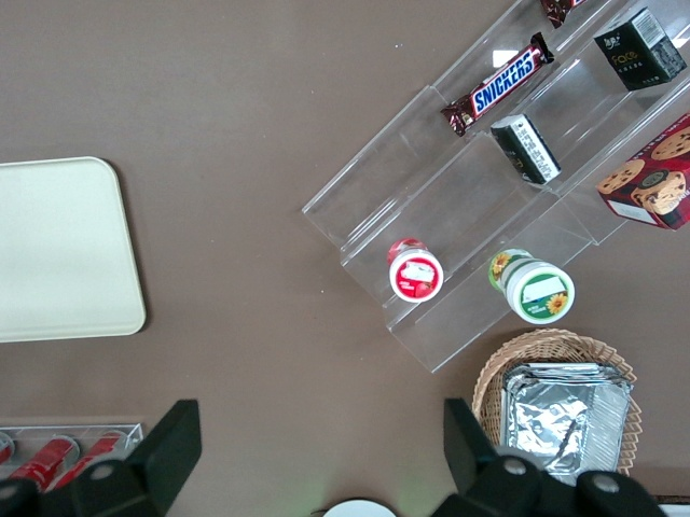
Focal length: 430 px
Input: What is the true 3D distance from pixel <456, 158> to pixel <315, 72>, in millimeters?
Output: about 207 millimeters
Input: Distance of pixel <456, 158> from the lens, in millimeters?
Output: about 537 millimeters
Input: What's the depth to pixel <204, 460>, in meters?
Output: about 0.703 meters
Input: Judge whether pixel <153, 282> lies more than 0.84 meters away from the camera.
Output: nope
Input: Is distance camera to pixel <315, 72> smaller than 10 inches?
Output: nope
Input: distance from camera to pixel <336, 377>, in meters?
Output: about 0.638 meters
